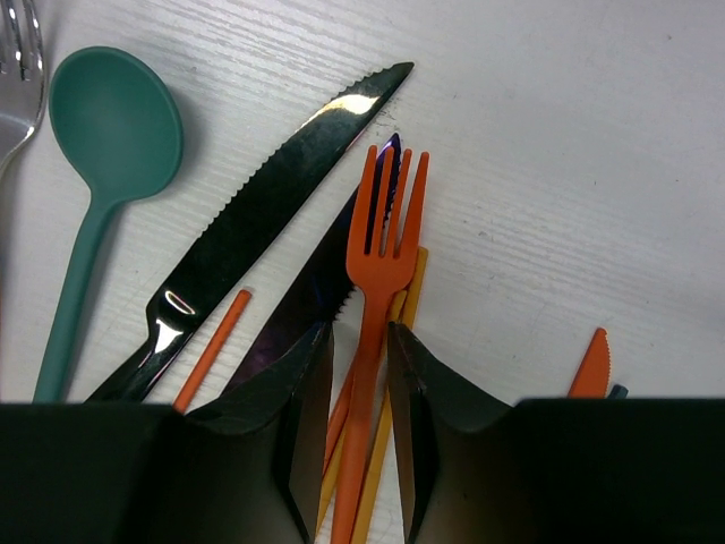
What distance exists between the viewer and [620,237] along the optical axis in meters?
0.153

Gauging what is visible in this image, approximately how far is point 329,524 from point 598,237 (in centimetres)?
14.7

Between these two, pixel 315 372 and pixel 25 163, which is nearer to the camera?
pixel 315 372

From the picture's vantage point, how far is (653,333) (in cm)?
16.0

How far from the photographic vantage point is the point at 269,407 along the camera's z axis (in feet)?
0.259

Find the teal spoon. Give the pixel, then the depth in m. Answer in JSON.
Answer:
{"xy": [108, 125], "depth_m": 0.129}

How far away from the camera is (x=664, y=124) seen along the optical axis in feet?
0.476

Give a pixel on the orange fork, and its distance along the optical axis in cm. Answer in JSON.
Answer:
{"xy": [380, 277], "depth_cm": 14.8}

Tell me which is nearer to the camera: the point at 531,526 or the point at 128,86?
the point at 531,526

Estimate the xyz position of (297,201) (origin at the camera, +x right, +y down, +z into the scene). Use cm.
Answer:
(-2.0, -2.2, 14.6)

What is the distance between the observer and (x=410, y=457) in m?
0.087

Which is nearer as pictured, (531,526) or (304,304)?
(531,526)

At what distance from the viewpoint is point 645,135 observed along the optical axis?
146 mm

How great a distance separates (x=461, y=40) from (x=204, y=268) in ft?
0.363

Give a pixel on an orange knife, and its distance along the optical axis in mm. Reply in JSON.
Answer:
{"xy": [591, 364], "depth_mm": 161}

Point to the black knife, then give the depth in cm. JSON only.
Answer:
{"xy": [261, 217], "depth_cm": 14.6}

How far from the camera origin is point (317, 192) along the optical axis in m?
0.147

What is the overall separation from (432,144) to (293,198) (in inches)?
1.90

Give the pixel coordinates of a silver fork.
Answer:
(16, 120)

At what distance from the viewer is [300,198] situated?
14.6 centimetres

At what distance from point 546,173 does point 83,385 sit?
0.179 metres

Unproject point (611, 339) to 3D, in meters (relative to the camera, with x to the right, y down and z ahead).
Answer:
(0.092, 0.025, 0.160)
